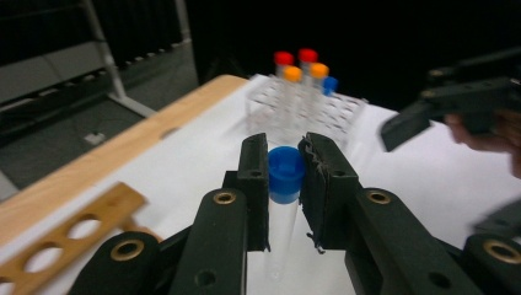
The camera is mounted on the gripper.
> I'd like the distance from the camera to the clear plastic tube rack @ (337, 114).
Approximately 13.9 inches.
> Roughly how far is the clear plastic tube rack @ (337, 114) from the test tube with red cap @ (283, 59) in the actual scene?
Around 4.1 inches, point to point.
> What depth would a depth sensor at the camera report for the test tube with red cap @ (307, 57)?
The test tube with red cap @ (307, 57) sits about 14.3 inches away.
